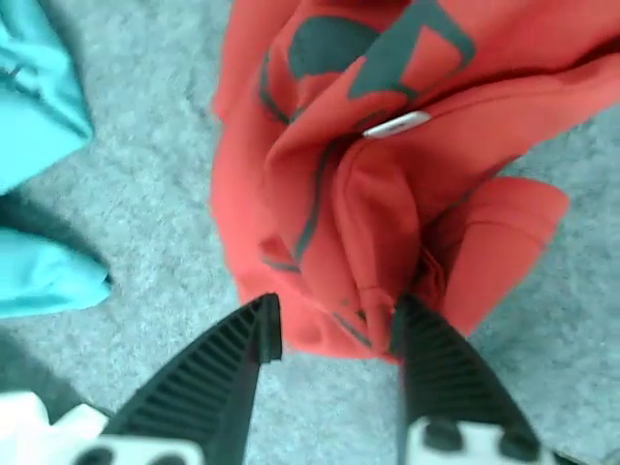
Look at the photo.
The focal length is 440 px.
Q1. camera to point x=564, y=312 distance pls
Give it in millimetres.
A1. Approximately 203 mm

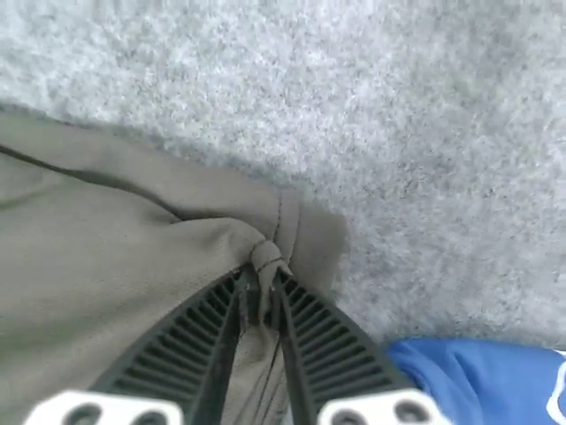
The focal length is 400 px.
Q2. camera to point x=246, y=213 distance pls
Give it in millimetres.
A2. Approximately 141 mm

